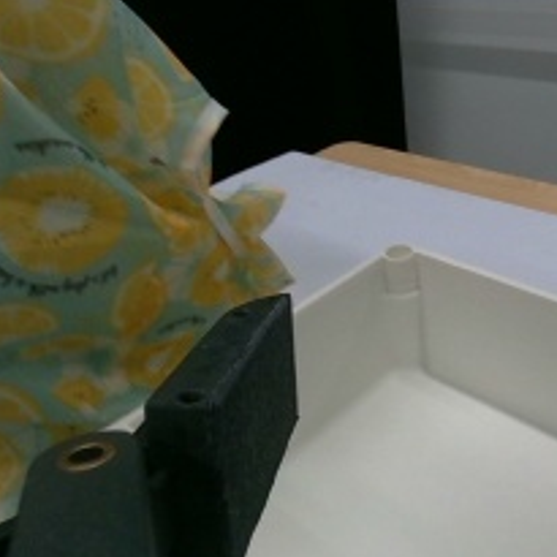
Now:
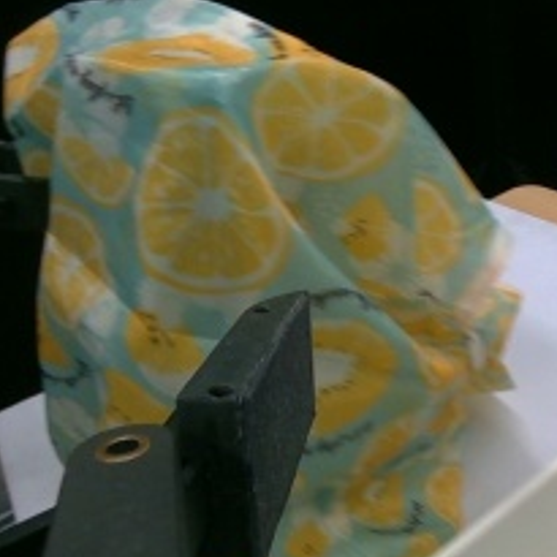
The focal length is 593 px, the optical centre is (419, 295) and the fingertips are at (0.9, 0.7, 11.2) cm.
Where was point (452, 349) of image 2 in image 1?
[190, 211]
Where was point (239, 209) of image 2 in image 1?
out of view
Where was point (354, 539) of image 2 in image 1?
[130, 395]
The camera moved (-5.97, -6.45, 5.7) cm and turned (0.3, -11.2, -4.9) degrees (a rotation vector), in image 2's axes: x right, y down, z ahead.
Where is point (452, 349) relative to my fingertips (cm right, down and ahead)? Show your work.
In image 1: (190, 211)
Lens distortion: small
With the camera's turn undone = (190, 211) rotated by (-0.3, 11.2, 4.9) degrees = (323, 205)
Parallax in y = 205 − 349 = -144 px
Pixels from centre = 205 − 295 = -90 px
Depth = (focal length × move down − pixels from centre × move ahead) ÷ parallax = (593 × (-6.45) − (-90) × 5.7) ÷ (-144) = (-3824.85 − (-513)) ÷ (-144) = -3311.85 ÷ (-144) = 23.0 cm
Right of the camera = (x − centre x) × depth ÷ focal length = (452 − 419) × 23.0 ÷ 593 = 1.3 cm
Down from the camera = (y − centre y) × depth ÷ focal length = (349 − 295) × 23.0 ÷ 593 = 2.1 cm
Offset = (right, down, depth) − fingertips = (1.3, 2.1, 23.0) − (0.9, 0.7, 11.2) = (0.4, 1.4, 11.8) cm
If I closed now, would that point be between the fingertips? no
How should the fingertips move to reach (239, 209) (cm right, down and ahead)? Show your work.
In image 1: out of view, so can't triangulate
Depth ≈ 18.8 cm
Right of the camera = (x − centre x) × depth ÷ focal length = (239 − 419) × 18.8 ÷ 593 = -5.7 cm
Down from the camera = (y − centre y) × depth ÷ focal length = (209 − 295) × 18.8 ÷ 593 = -2.7 cm
Offset = (right, down, depth) − fingertips = (-5.7, -2.7, 18.8) − (0.9, 0.7, 11.2) = (-6.6, -3.4, 7.6) cm
If I closed now, would that point be between the fingertips? no
